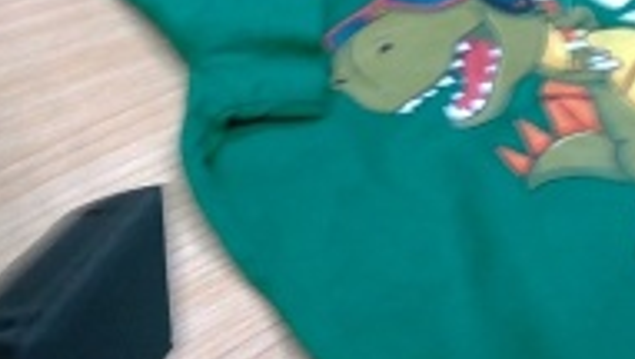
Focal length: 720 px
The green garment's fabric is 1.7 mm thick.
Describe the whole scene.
A green garment with a cartoon dinosaur printed on it lies on a light wood-grain surface. A dark, angular object, likely part of the gripper, shows at the lower left. The picture is a little blurry.
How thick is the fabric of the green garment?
The green garment's fabric is 1.7 mm thick.
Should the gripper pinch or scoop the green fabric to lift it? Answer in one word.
Pinch
Could you estimate how far the shirt at 586,207 is from the camera? Use m. A rough figure will do.
About 0.23 metres.
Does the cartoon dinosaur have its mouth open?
Yes, it does.
